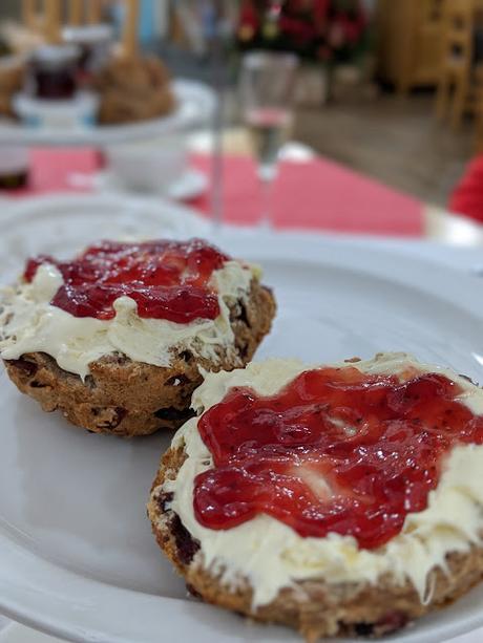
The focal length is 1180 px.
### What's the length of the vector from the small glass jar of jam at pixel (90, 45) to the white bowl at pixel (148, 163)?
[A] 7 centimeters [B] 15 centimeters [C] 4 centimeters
[B]

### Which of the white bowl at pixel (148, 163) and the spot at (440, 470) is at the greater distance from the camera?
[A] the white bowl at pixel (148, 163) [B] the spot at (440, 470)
[A]

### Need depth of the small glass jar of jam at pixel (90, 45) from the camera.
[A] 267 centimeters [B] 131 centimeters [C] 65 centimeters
[B]

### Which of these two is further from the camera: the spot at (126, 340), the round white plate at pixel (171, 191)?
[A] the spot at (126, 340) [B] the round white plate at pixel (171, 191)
[B]

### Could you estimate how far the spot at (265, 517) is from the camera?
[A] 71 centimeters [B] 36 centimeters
[A]

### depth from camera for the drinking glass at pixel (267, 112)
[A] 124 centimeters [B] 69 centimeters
[A]

